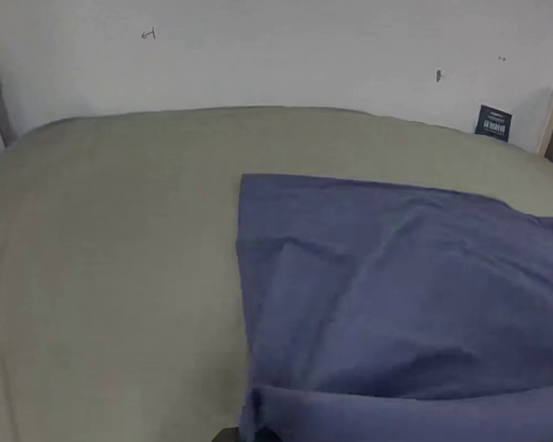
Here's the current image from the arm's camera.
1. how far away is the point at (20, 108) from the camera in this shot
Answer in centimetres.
93.6 centimetres or so.
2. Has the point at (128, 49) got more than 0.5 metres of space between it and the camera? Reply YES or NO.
YES
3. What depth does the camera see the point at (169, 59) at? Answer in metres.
Close to 0.949 metres.
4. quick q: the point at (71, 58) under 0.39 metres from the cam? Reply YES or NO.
NO
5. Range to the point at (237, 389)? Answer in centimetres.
It's roughly 20.8 centimetres from the lens.
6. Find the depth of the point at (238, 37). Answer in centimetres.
Estimated at 93.6 centimetres.
